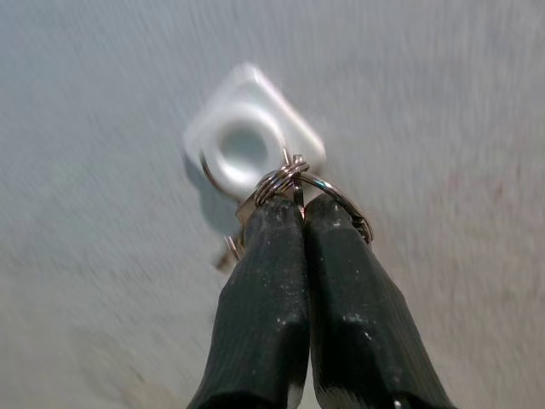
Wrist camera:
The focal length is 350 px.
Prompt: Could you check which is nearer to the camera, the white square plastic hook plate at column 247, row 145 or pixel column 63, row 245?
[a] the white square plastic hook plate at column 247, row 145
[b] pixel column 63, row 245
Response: [a]

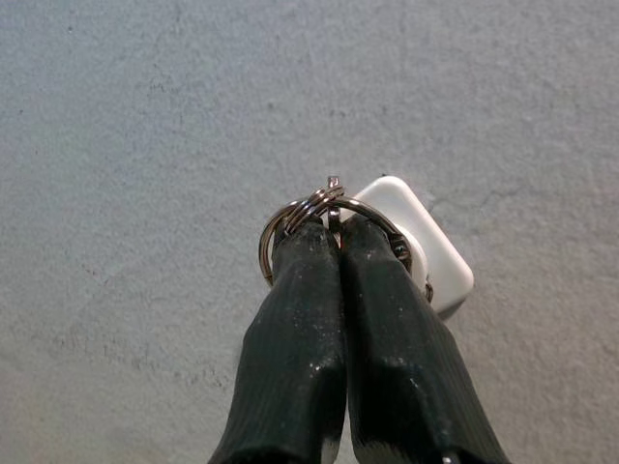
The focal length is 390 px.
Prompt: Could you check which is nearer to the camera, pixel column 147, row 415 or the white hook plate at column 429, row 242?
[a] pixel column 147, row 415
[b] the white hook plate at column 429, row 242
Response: [b]

